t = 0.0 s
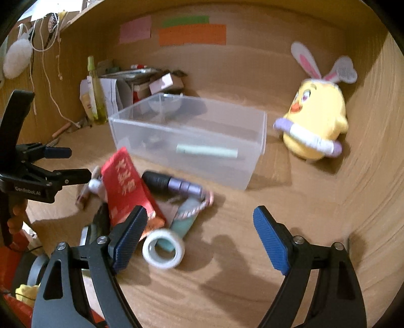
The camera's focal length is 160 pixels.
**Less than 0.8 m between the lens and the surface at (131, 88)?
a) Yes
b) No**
a

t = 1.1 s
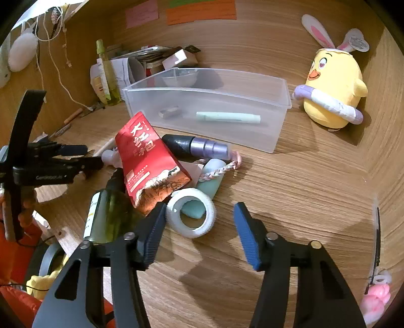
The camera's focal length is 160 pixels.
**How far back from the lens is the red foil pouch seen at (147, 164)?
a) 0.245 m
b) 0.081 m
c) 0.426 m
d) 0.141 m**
d

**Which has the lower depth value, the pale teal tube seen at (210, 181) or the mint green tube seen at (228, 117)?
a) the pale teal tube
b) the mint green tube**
a

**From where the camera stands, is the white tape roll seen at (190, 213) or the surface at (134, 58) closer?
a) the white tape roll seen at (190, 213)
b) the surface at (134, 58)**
a

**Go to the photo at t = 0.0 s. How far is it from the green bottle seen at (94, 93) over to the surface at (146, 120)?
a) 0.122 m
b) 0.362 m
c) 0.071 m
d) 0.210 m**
d

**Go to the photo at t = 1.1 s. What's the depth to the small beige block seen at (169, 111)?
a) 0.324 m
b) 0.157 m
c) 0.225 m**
c

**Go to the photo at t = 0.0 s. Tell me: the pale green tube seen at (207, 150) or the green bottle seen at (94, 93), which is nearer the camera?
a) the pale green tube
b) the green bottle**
a

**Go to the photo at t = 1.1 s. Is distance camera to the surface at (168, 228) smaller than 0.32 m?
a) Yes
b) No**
a

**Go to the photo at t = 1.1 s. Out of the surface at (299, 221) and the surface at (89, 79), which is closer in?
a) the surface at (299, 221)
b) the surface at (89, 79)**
a

